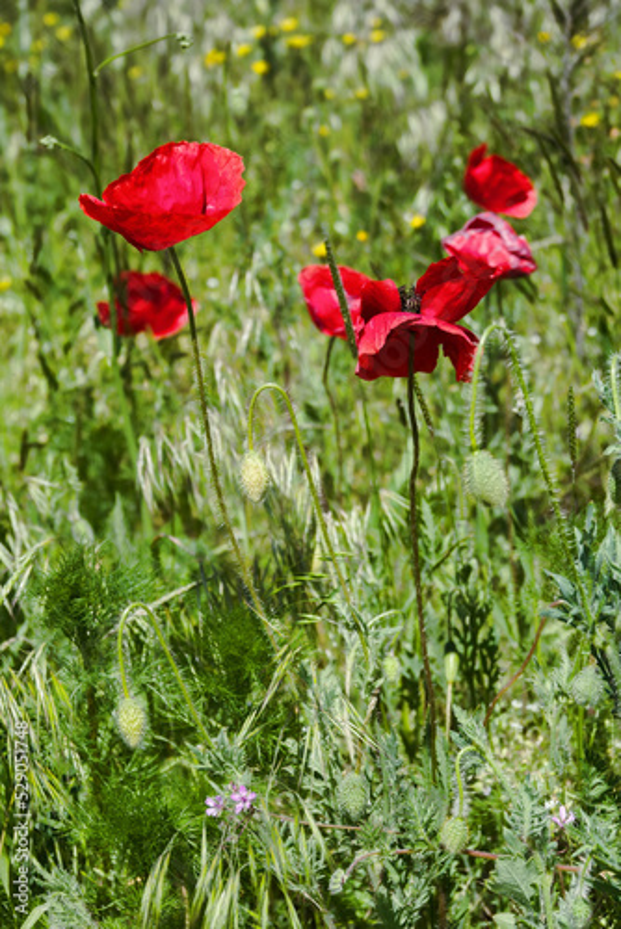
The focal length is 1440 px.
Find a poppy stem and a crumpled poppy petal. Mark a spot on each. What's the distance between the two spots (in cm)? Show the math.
Poppy stem: pixel (415, 552), depth ≈ 56.2 cm
Crumpled poppy petal: pixel (170, 196), depth ≈ 57.6 cm
Gap across the image ≈ 17.2 cm
Depth gap = 57.6 − 56.2 = 1.4 cm
Distance = √(gap across the image² + depth gap²) = √(17.2² + 1.4²) = 17.3 cm
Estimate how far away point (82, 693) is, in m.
0.63
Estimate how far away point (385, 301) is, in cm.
57.3
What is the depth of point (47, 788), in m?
0.59
